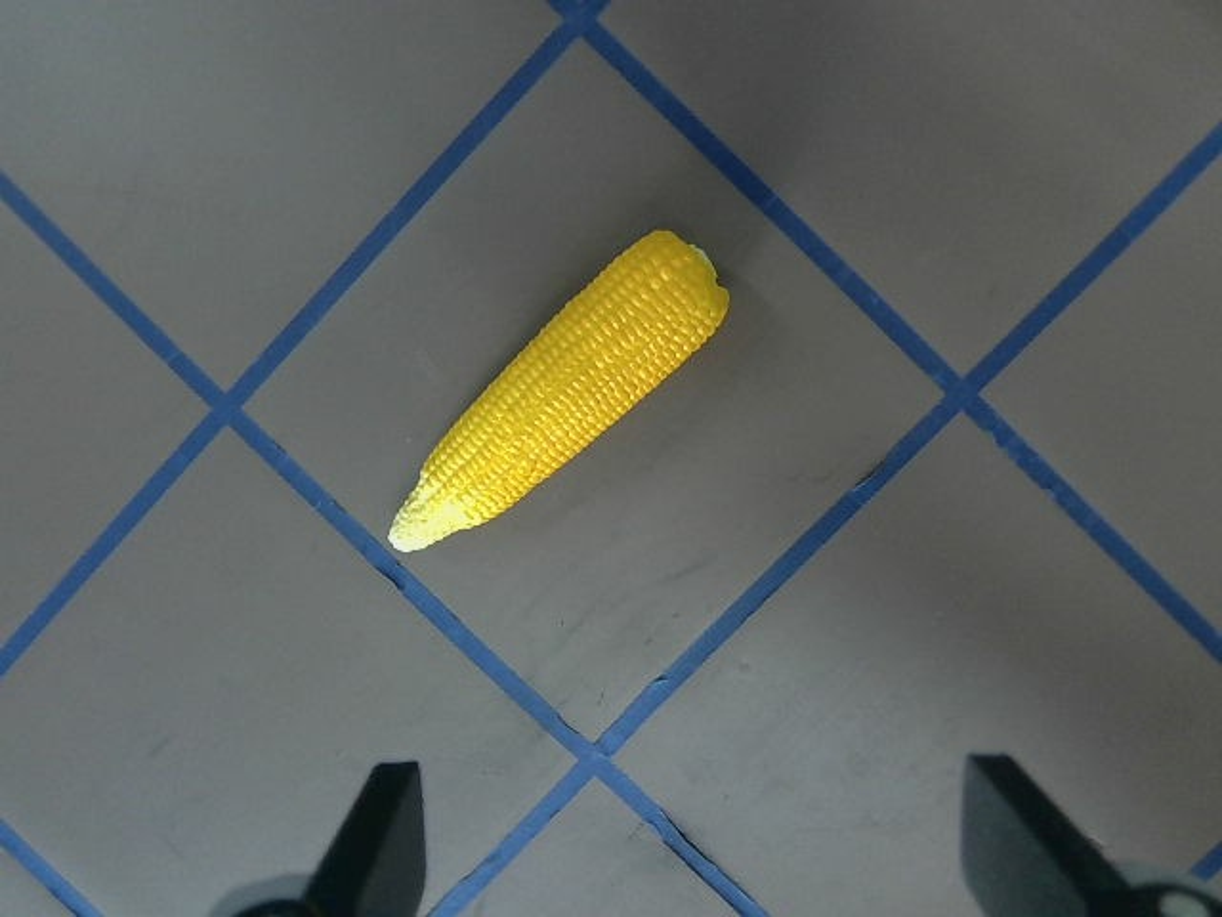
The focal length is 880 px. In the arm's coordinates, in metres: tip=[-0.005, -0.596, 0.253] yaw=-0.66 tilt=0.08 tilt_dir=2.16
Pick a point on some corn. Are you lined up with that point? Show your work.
Corn: pixel (655, 304)
Going straight down, the gripper lands at: (686, 542)
Offset right in the image ≈ -0.012 m
Offset up in the image ≈ 0.105 m
Image right, in the arm's axes = (cos(yaw), sin(yaw)) = (cos(-0.66), sin(-0.66)) = (0.790, -0.613)
Image up, in the arm's axes = (-sin(yaw), cos(yaw)) = (0.613, 0.790)
Move = offset right × image right + offset up × image up = -0.012 × (0.790, -0.613) + 0.105 × (0.613, 0.790) = (0.055, 0.090) m
New position = tip + move = (-0.005, -0.596) + (0.055, 0.090) = (0.050, -0.506) m
Length of the move = √(0.055² + 0.090²) = 0.105 m
Lined up (within 0.02 m)? 0.105 ≥ 0.02, so no
